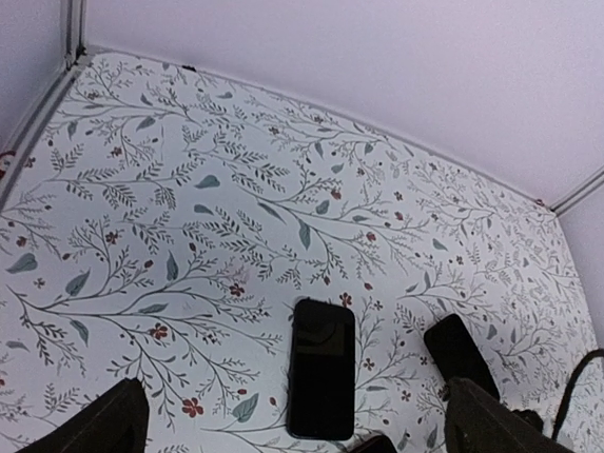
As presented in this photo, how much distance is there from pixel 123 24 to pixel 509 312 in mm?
770

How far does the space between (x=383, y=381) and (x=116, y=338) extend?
11.06 inches

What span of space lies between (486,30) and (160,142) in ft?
1.69

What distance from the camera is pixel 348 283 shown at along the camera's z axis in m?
0.42

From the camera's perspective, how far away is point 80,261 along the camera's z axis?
0.983 feet

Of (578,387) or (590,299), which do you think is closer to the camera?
(578,387)

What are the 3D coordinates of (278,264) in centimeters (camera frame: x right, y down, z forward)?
(-2.5, 4.2, 39.3)

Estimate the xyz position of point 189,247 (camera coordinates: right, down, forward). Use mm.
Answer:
(-116, 21, 359)

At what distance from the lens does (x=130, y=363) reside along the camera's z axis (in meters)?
0.28

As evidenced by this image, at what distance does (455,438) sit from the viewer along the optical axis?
8.4cm

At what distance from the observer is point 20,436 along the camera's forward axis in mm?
199

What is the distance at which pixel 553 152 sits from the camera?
2.229ft

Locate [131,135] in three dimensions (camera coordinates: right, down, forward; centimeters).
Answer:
(-20.8, -11.1, 39.6)

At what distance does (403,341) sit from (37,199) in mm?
445

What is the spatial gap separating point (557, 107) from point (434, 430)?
63.6 cm

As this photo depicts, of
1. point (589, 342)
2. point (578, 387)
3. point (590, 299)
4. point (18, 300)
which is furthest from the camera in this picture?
point (590, 299)

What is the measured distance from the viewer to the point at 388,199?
52.7cm

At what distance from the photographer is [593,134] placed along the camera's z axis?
62.3 cm

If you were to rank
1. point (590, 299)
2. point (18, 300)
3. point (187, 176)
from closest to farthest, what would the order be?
point (18, 300) < point (187, 176) < point (590, 299)

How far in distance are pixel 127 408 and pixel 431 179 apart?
1.993 ft

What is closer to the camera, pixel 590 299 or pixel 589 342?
pixel 589 342

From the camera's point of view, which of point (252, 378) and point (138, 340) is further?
point (252, 378)

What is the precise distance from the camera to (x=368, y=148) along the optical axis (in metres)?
0.57
